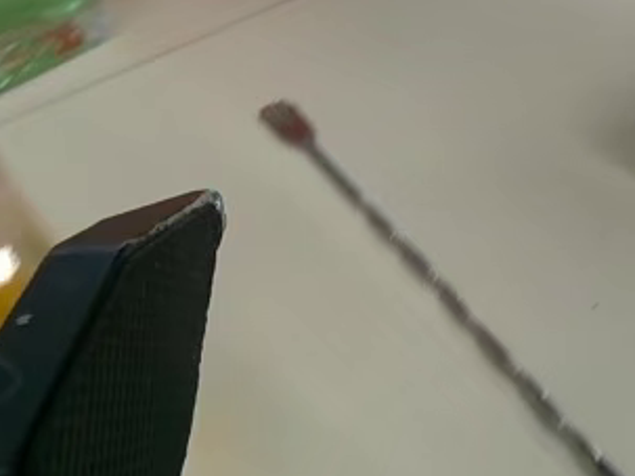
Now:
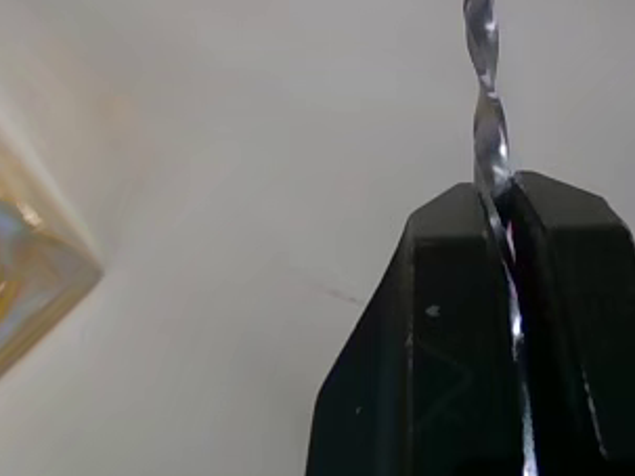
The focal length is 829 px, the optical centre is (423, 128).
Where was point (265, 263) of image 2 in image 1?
out of view
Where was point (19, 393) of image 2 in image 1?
out of view
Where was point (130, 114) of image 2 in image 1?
[228, 448]
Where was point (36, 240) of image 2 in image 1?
out of view
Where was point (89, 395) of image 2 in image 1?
out of view
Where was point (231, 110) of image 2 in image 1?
[317, 465]
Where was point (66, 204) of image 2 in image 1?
out of view
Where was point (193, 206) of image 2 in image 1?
out of view
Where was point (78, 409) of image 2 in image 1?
out of view
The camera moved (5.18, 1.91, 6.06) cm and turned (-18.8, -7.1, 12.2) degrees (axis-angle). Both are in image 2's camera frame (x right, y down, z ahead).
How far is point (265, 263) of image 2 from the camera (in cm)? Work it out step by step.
Same point in image 1: out of view, so can't triangulate
Estimated depth ≈ 15.0 cm
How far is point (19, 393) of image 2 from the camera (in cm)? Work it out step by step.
Same point in image 1: out of view, so can't triangulate
Estimated depth ≈ 14.8 cm
